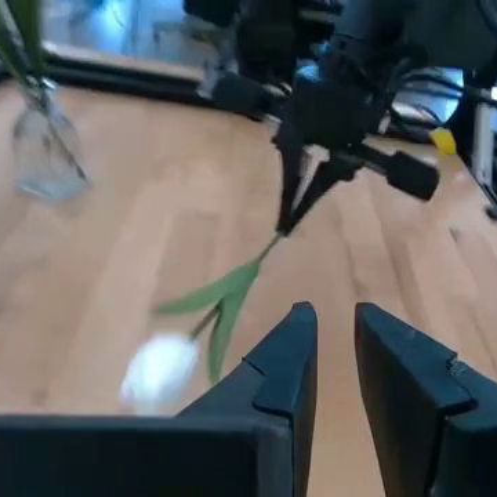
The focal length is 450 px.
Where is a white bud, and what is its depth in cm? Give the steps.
Location: (160, 370)
Opposite edges: (131, 362), (187, 385)
Size in the image = sqrt((187 - 131)^2 + (385 - 362)^2) = 61 px
Physical size: about 4.7 cm
Distance from the camera = focal length * physical size / size in the image = 450 * 4.7 / 61 = 34.7 cm
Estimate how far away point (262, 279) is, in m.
0.443
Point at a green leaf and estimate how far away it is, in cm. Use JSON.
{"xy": [234, 283], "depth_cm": 43.0}
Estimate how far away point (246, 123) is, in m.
0.721
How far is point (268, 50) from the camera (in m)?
0.651
